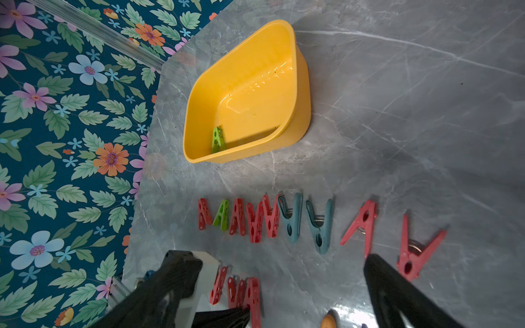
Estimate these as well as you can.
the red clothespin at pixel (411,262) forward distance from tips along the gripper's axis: 4.8 centimetres
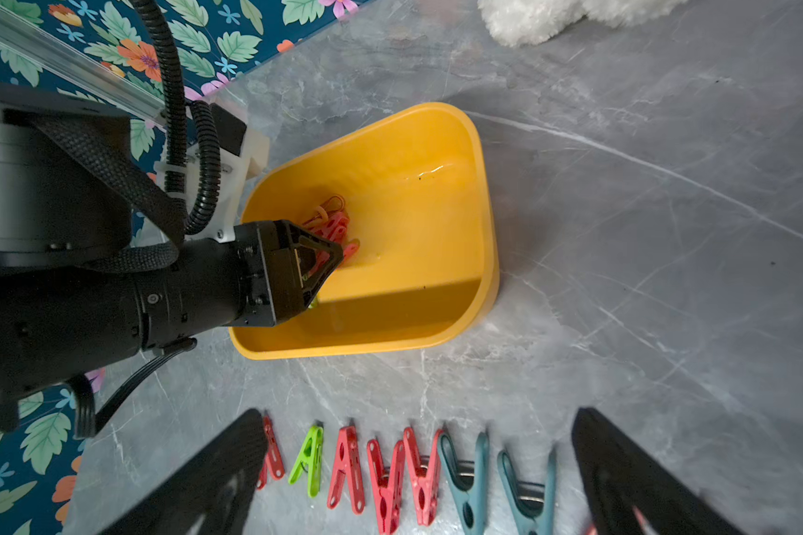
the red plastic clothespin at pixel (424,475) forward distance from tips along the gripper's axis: 7.3 centimetres
